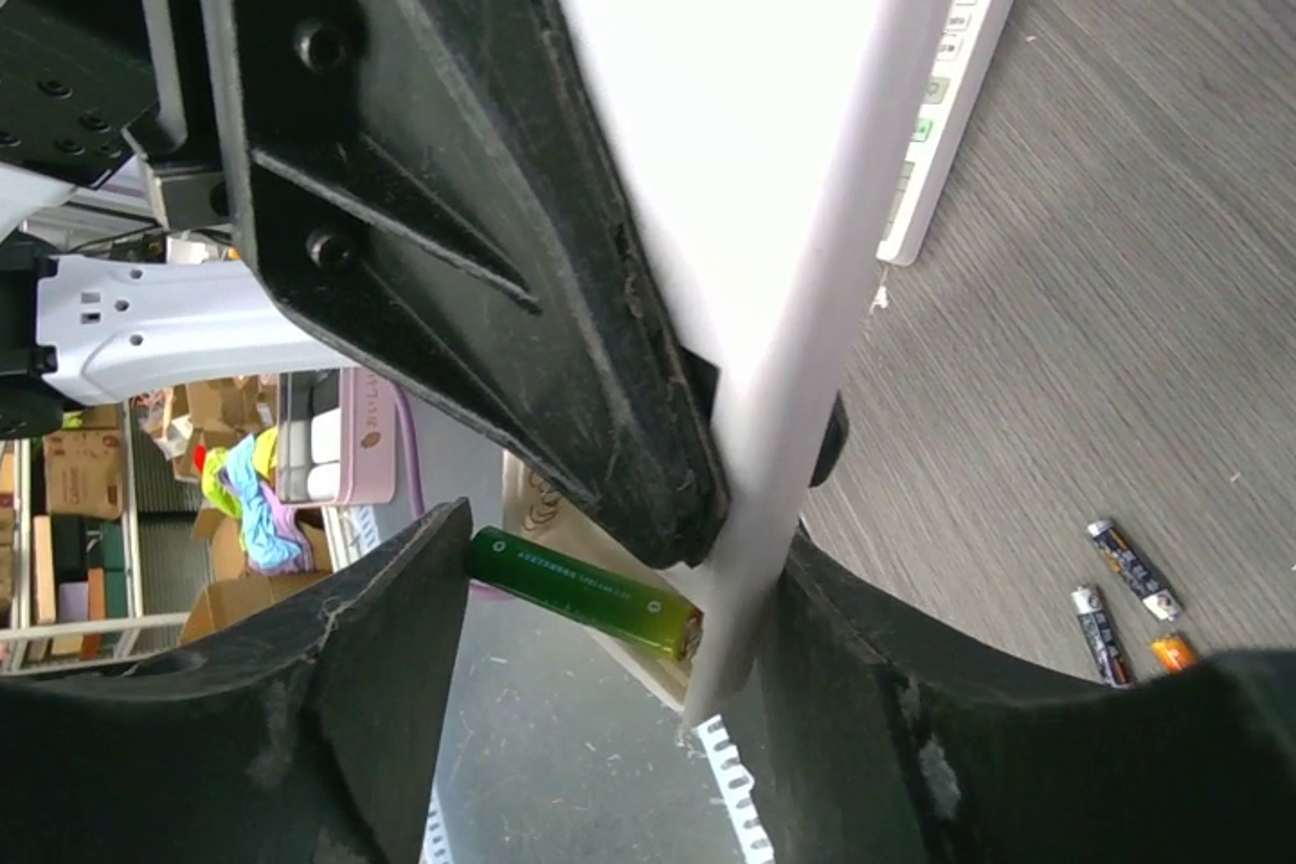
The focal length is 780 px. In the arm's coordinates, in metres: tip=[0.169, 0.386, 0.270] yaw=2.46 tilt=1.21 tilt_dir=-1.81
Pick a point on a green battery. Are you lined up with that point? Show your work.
Green battery: at (647, 616)
Where the gripper would land if it went straight down: (605, 522)
Error right in the image ≈ 0.021 m
Error up in the image ≈ -0.016 m
Image right, in the arm's axes = (cos(yaw), sin(yaw)) = (cos(2.46), sin(2.46)) = (-0.777, 0.630)
Image up, in the arm's axes = (-sin(yaw), cos(yaw)) = (-0.630, -0.777)
Move = error right × image right + error up × image up = 0.021 × (-0.777, 0.630) + (-0.016) × (-0.630, -0.777) = (-0.006, 0.026) m
Goal = tip + move = (0.169, 0.386) + (-0.006, 0.026) = (0.163, 0.412) m
Distance to move = √((-0.006)² + 0.026²) = 0.027 m
Lined up (within 0.02 m)? 0.027 ≥ 0.02, so no
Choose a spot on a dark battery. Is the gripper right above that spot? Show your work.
Dark battery: at (1149, 589)
Where the gripper would land if it went straight down: (605, 522)
Error right in the image ≈ 0.027 m
Error up in the image ≈ -0.023 m
Image right, in the arm's axes = (cos(yaw), sin(yaw)) = (cos(2.46), sin(2.46)) = (-0.777, 0.630)
Image up, in the arm's axes = (-sin(yaw), cos(yaw)) = (-0.630, -0.777)
Move = error right × image right + error up × image up = 0.027 × (-0.777, 0.630) + (-0.023) × (-0.630, -0.777) = (-0.006, 0.035) m
Goal = tip + move = (0.169, 0.386) + (-0.006, 0.035) = (0.163, 0.421) m
Distance to move = √((-0.006)² + 0.035²) = 0.036 m
Lined up (within 0.02 m)? 0.036 ≥ 0.02, so no
